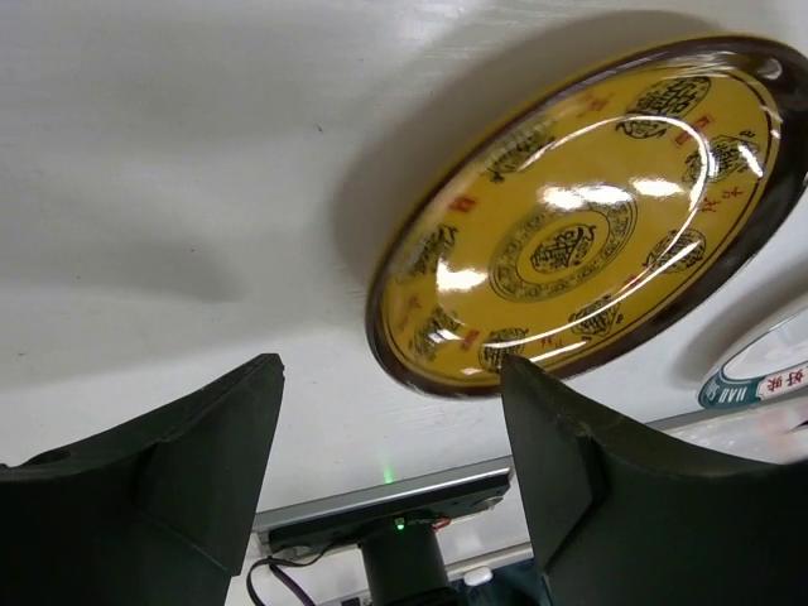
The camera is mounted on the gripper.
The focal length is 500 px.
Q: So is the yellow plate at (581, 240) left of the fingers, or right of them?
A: right
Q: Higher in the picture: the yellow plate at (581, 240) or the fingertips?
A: the yellow plate at (581, 240)
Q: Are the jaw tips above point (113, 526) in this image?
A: yes
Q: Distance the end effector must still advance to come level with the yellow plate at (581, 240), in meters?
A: 0.043
